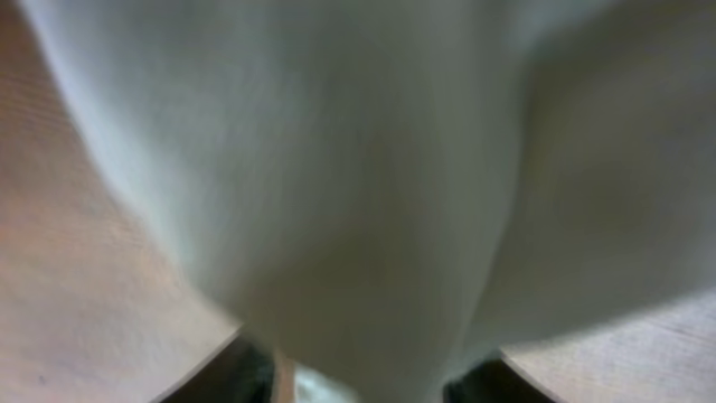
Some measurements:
Can you measure the point at [93, 273] to the point at [341, 172] in m? Around 0.115 m.
Can you measure the point at [332, 118] to the point at [412, 171] in m? Around 0.018 m.
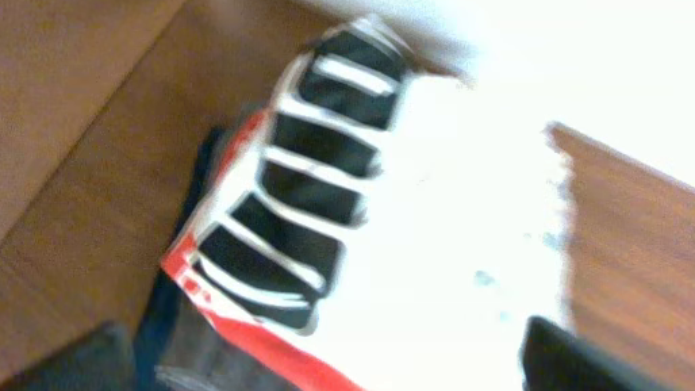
Can you measure the point at [487, 371] to the point at [25, 340] in m? Around 0.344 m.
Can you measure the point at [340, 165] to the point at [578, 328] in m? Around 0.251 m.
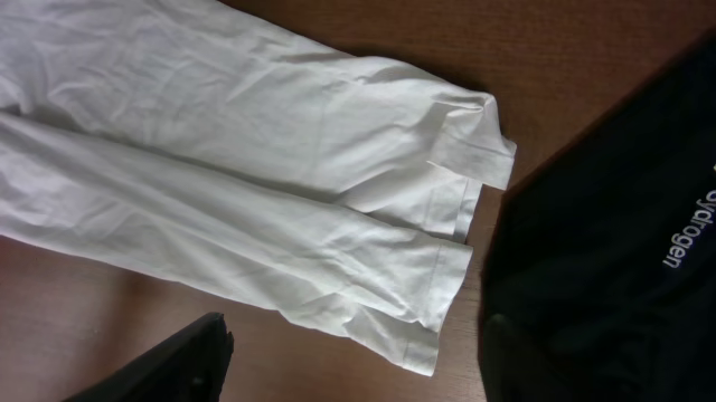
Can you measure the point at [285, 258] to the point at [385, 340] in m? Around 0.107 m.
Can you measure the point at [43, 130] to the point at [116, 89] in m? Around 0.093 m.
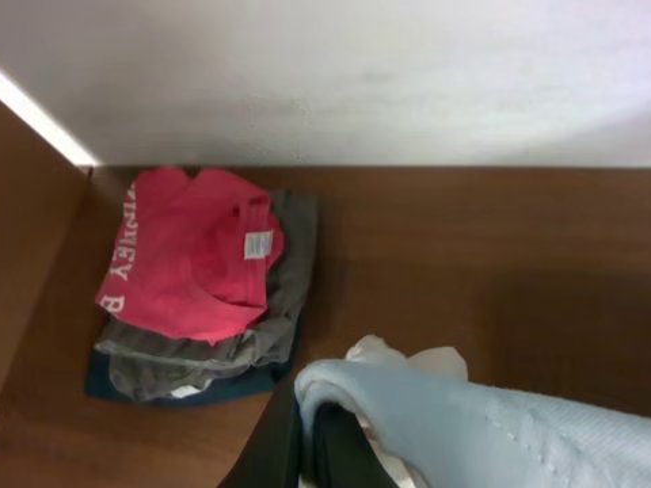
Can you measure the point at [507, 94] to the point at [308, 340] in m? Around 0.378 m.
Can you measure the point at [408, 289] to the point at [179, 33] in m? Around 0.408 m.
